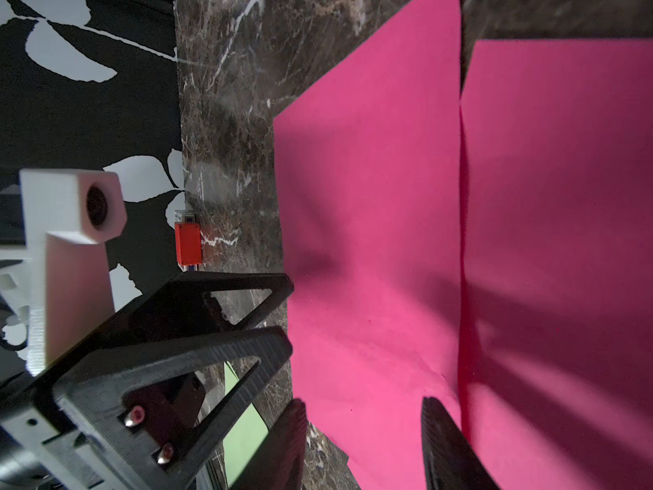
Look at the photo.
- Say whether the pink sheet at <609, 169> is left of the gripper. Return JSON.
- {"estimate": false}
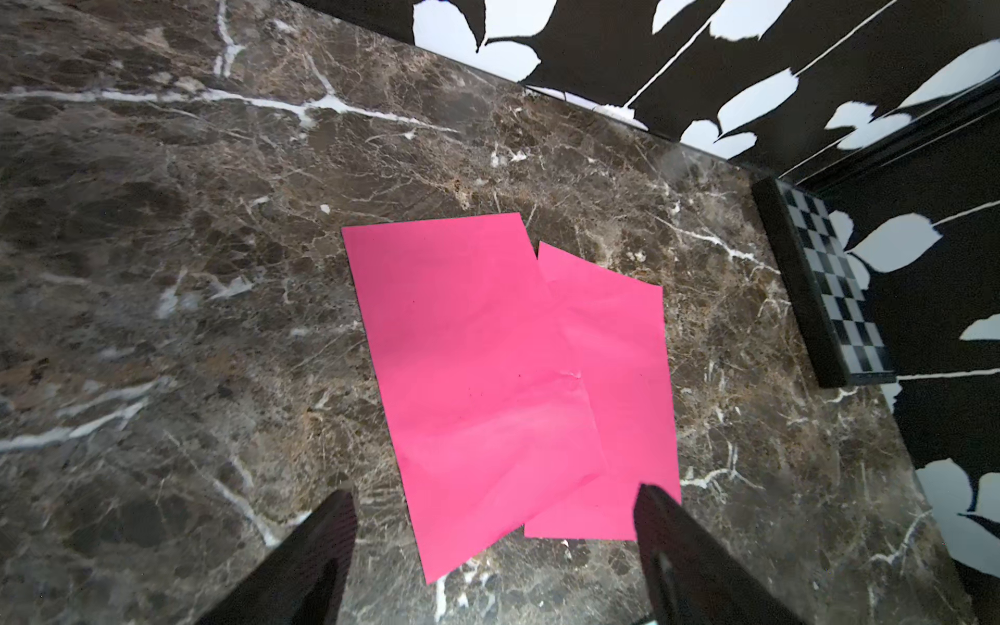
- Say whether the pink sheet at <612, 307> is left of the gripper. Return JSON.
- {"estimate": false}
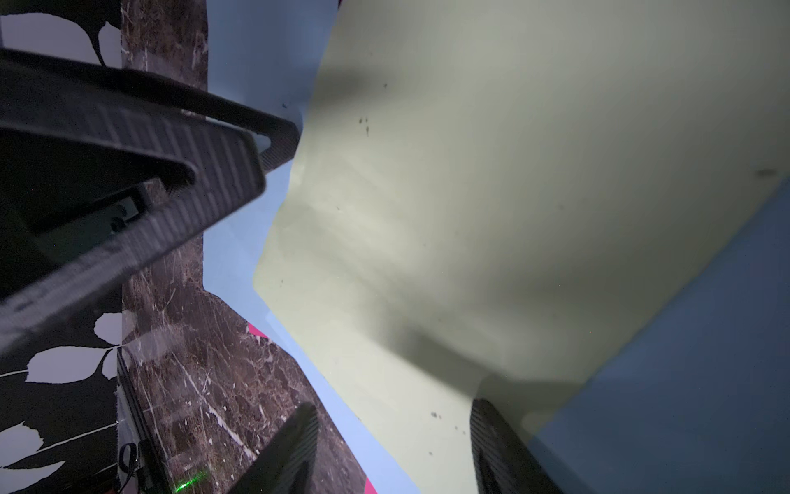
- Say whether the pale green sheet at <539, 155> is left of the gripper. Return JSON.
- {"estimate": false}
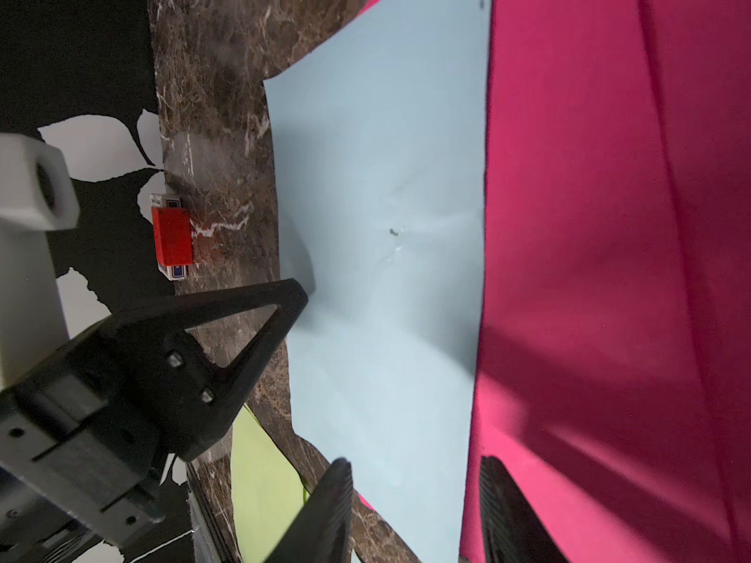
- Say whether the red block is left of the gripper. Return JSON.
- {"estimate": true}
